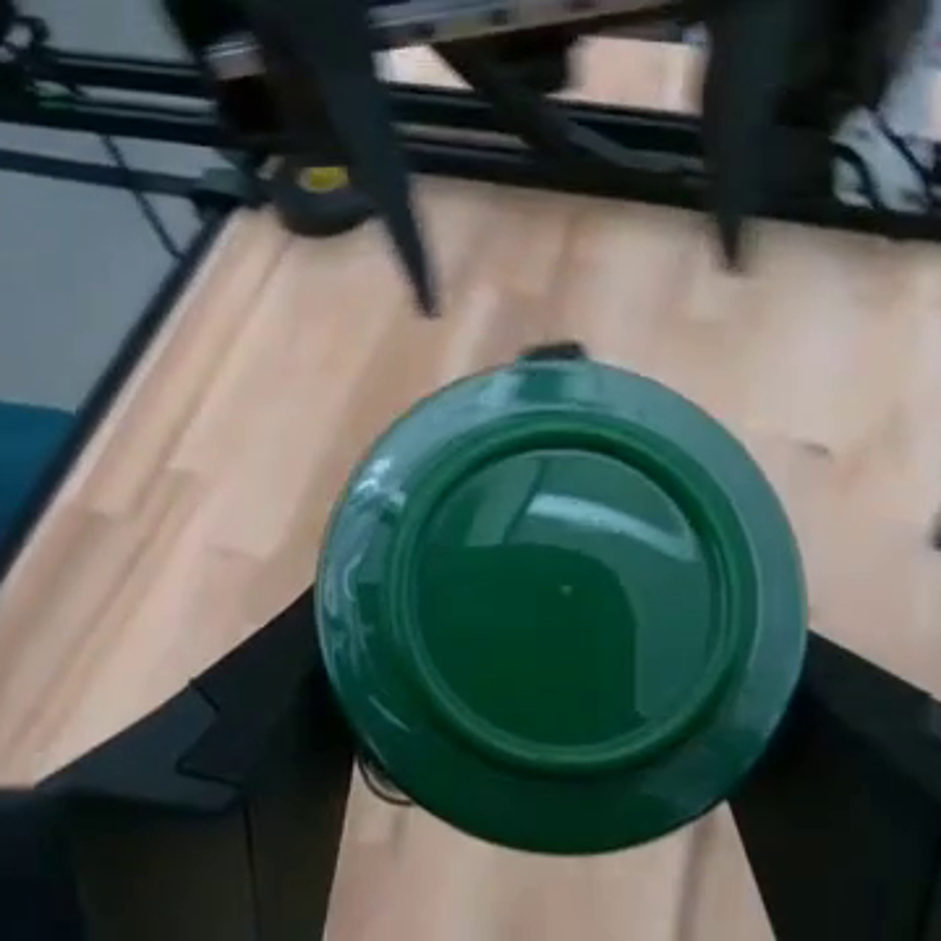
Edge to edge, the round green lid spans 2 in.
